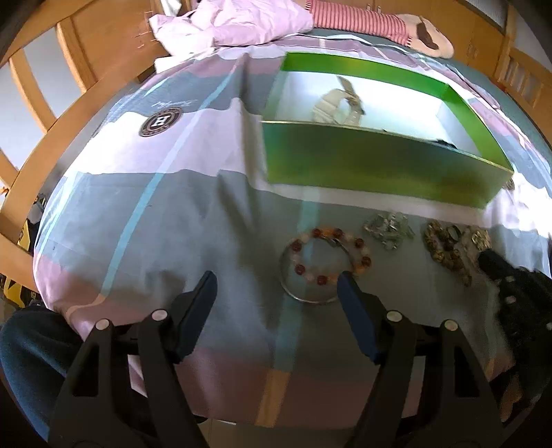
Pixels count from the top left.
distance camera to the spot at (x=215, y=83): 342 millimeters
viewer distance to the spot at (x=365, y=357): 120 millimeters
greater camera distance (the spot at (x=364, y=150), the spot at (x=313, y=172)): the spot at (x=313, y=172)
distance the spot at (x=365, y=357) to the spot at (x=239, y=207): 161 millimeters
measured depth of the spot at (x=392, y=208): 181 millimeters
